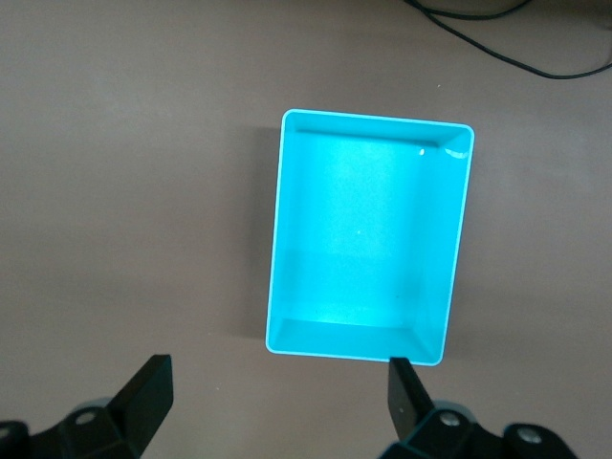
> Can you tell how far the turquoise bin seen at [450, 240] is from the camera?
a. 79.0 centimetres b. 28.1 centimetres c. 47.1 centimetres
c.
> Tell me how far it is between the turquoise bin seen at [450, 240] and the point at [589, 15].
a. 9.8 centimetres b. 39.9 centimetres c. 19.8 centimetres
b.
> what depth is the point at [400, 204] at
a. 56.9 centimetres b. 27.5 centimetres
a.
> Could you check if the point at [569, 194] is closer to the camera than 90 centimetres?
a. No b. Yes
b.
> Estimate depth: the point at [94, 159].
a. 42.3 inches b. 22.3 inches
b.
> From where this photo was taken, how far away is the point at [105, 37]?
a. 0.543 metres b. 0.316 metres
a.
